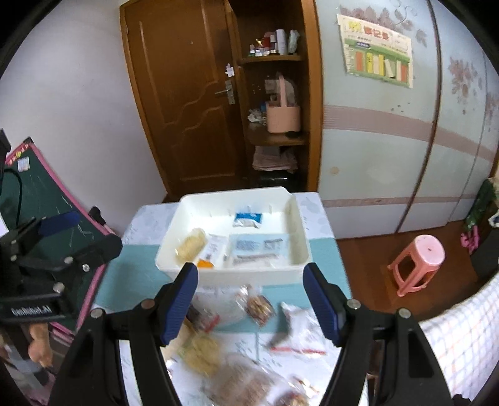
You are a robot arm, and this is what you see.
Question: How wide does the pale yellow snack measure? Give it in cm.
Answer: 5

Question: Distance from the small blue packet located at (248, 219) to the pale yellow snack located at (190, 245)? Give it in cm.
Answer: 17

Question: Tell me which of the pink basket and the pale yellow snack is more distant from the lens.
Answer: pink basket

